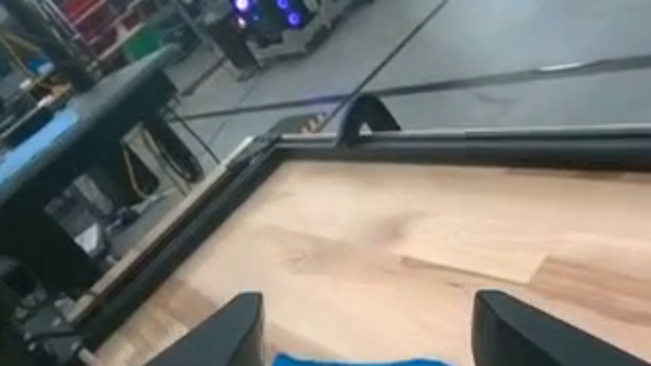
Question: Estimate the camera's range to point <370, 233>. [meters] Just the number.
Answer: 0.529

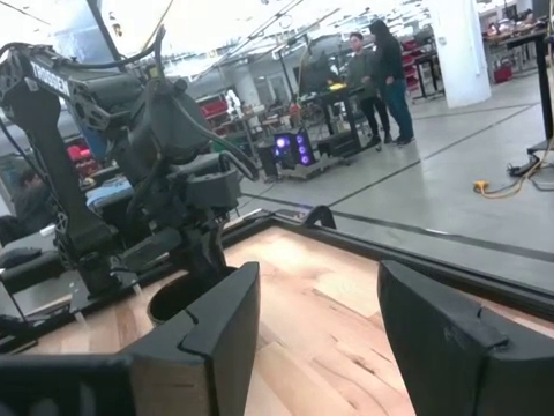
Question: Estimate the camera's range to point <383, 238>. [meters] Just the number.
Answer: 2.605

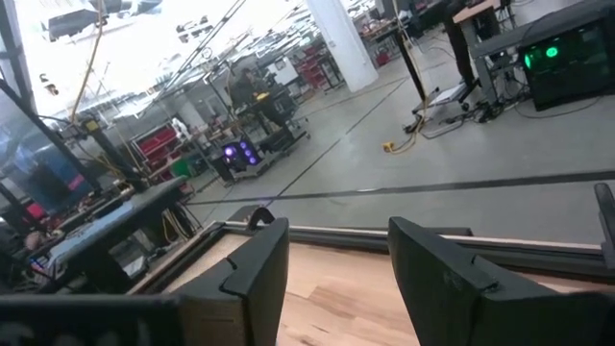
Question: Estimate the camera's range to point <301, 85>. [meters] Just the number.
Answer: 5.573

